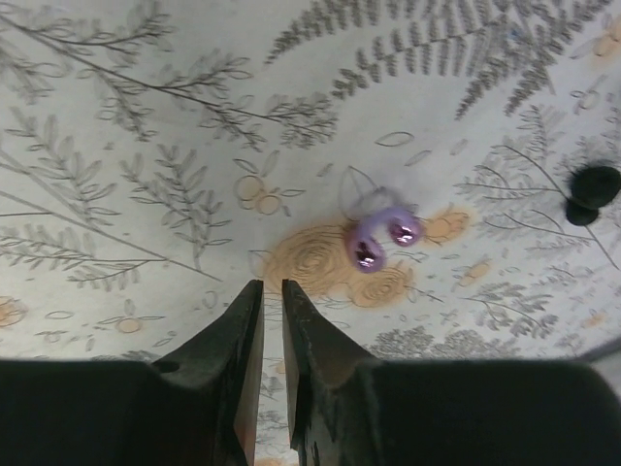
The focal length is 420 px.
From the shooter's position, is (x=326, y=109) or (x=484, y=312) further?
(x=484, y=312)

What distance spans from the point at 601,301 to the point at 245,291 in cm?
25.0

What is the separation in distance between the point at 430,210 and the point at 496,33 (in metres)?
0.065

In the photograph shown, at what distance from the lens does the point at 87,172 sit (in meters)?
0.112

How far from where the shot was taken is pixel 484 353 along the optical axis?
28.0 cm

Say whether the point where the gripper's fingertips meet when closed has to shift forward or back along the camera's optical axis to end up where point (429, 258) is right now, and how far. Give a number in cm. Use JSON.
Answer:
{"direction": "forward", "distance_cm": 4.0}

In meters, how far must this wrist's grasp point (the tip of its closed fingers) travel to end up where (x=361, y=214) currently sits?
0.043

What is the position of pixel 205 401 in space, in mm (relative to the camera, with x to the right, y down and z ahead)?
(-12, 19, 45)

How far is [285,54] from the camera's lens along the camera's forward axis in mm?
108

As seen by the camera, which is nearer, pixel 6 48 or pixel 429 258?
pixel 6 48

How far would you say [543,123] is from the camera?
0.155 meters

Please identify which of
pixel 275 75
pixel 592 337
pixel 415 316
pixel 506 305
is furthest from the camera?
pixel 592 337

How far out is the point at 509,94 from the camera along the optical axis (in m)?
0.141

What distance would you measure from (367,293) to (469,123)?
0.279 ft

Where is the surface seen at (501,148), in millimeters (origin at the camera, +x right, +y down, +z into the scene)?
(68, -30, 156)

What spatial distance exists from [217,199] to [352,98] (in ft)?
0.168

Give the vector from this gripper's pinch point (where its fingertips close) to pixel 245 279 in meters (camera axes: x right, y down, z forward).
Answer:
(-0.012, -0.002, 0.013)

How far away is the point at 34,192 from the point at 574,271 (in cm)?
25.6

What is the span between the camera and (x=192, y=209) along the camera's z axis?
13.1cm

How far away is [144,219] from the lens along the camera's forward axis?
12.8 cm

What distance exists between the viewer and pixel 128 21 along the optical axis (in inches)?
3.60

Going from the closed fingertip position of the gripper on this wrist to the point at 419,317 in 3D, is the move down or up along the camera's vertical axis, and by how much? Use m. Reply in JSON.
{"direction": "down", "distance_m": 0.024}

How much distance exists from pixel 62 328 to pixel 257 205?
0.088m

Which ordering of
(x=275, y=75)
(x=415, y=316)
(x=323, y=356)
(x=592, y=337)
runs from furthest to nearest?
(x=592, y=337) > (x=415, y=316) > (x=275, y=75) > (x=323, y=356)

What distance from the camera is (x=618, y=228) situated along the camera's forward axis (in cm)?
22.0

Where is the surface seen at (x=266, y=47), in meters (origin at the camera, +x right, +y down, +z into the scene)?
(-0.011, -0.047, 0.105)

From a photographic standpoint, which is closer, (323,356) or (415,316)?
(323,356)
